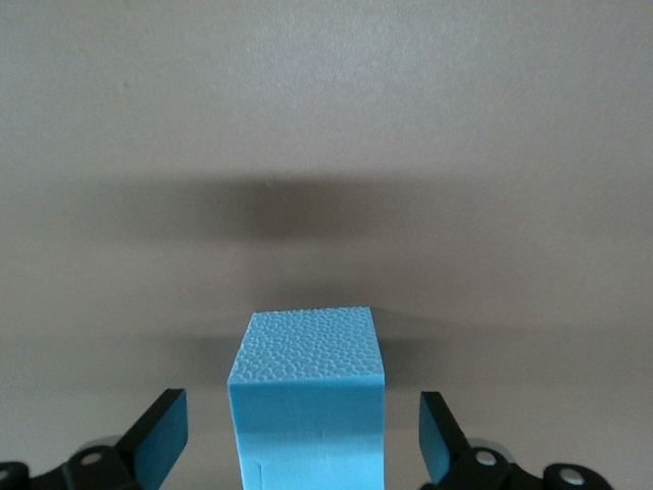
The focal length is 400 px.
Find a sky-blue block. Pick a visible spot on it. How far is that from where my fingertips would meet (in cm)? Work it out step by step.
Where the fingertips would meet: at (304, 399), depth ≈ 16.4 cm
Sky-blue block: at (307, 378), depth ≈ 14.6 cm
Ahead = object depth − fingertip depth = 14.6 − 16.4 = -1.8 cm
Right of the fingertips ≈ 0.2 cm
Down from the fingertips ≈ -1.5 cm
Distance = √(ahead² + right² + down²) = √((-1.8)² + 0.2² + (-1.5)²) = 2.4 cm
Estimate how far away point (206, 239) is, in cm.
19.0
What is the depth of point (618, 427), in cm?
22.7
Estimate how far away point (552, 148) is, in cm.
17.9
